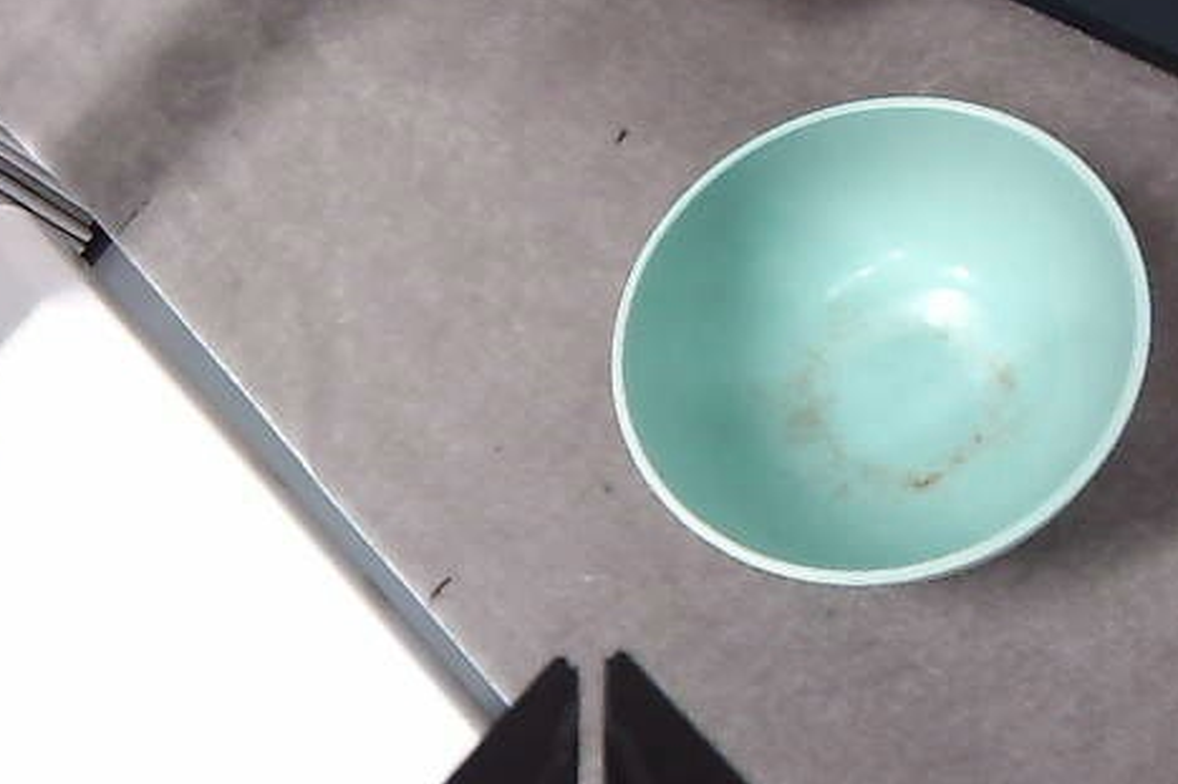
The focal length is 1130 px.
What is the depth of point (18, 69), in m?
0.528
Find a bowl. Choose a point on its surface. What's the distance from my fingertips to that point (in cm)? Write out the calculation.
Where the fingertips would meet: at (594, 693), depth ≈ 12.3 cm
Bowl: at (881, 354), depth ≈ 31.2 cm
Forward = object depth − fingertip depth = 31.2 − 12.3 = 18.9 cm
Right of the fingertips ≈ 8.0 cm
Down from the fingertips ≈ -4.8 cm
Straight-line distance = √(forward² + right² + down²) = √(18.9² + 8.0² + (-4.8)²) = 21.1 cm
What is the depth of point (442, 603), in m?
0.343
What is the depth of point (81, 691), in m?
0.385
